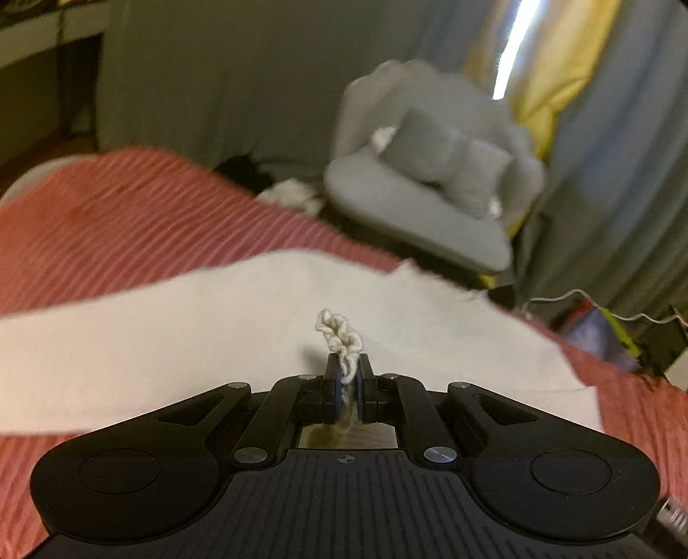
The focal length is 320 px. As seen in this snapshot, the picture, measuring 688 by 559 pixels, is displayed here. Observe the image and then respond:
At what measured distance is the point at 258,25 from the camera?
694mm

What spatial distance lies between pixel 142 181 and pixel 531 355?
1.699 feet

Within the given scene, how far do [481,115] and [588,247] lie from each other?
64.4 cm

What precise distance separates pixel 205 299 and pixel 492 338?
29.8 centimetres

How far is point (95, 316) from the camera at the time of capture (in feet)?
0.617

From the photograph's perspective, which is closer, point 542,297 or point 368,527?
point 368,527

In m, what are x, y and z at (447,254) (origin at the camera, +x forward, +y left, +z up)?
(0.603, -0.201, 0.056)

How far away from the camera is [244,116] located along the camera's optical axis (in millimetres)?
920

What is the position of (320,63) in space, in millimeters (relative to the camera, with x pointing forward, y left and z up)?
(776, 69, 640)

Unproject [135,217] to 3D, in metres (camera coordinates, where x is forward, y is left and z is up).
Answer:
(0.279, 0.217, 0.069)

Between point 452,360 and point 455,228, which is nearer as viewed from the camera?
point 452,360

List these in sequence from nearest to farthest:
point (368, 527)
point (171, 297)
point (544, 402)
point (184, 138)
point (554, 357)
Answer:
1. point (368, 527)
2. point (171, 297)
3. point (544, 402)
4. point (554, 357)
5. point (184, 138)

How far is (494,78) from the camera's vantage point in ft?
2.304

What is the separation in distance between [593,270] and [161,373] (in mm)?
1324

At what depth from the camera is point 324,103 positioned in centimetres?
86.4

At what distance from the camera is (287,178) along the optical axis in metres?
1.076

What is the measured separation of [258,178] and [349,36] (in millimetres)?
575

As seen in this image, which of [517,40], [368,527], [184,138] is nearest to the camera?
[368,527]

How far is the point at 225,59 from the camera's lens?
77.6cm

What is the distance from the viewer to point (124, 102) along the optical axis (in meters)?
0.899

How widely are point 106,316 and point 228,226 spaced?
163 millimetres

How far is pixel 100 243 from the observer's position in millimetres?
238

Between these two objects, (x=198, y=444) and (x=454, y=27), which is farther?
(x=454, y=27)
